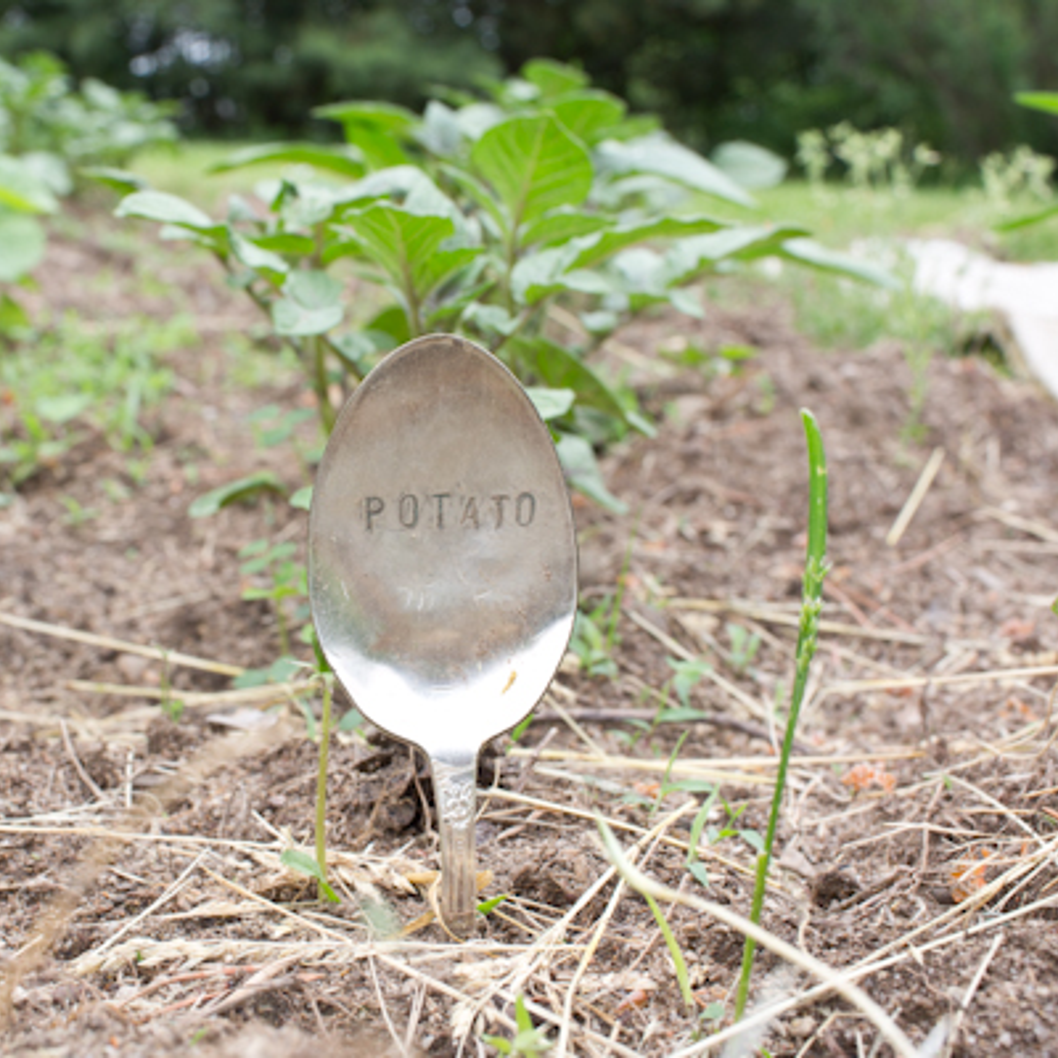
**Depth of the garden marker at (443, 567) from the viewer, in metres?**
0.238 m

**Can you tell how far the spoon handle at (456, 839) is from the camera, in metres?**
0.218 m

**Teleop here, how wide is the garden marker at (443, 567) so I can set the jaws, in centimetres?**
4.8 cm

